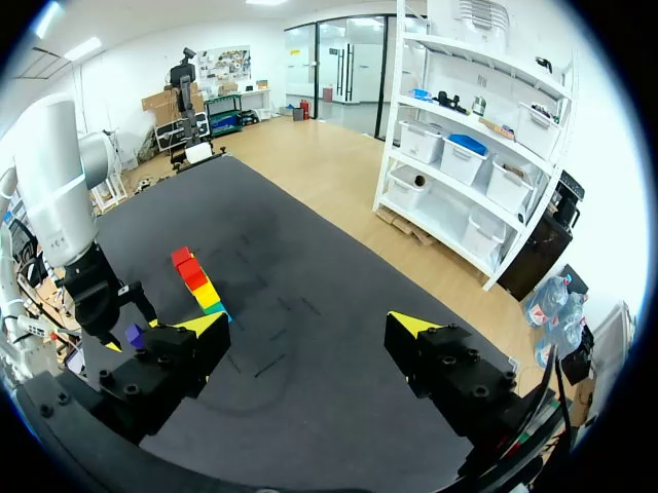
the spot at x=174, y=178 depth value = 0.695 m
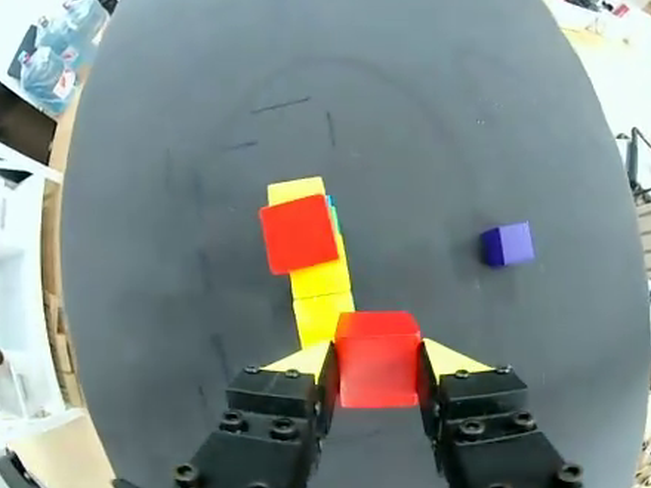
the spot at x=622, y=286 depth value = 0.219 m
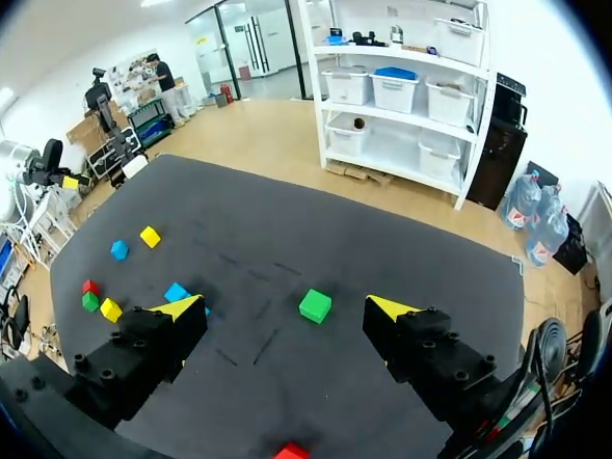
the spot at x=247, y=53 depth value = 2.726 m
